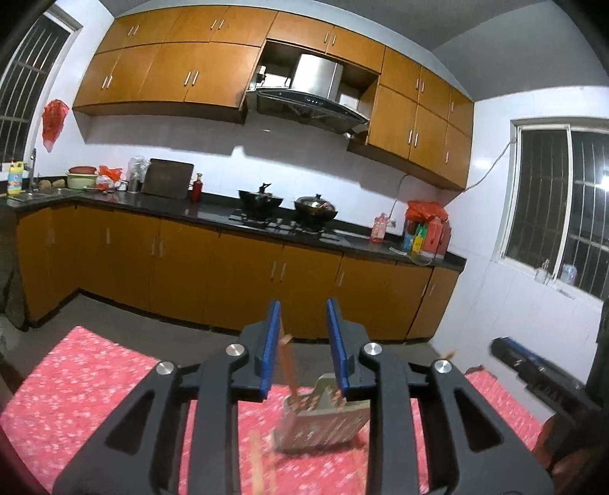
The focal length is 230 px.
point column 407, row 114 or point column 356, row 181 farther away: Point column 356, row 181
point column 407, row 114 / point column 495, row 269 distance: 1.38 m
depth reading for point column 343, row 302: 1.52 m
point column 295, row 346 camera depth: 1.52 m
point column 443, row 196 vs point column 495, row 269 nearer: Point column 495, row 269
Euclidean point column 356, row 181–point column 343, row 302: 1.02 m
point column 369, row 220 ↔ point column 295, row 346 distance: 1.22 m
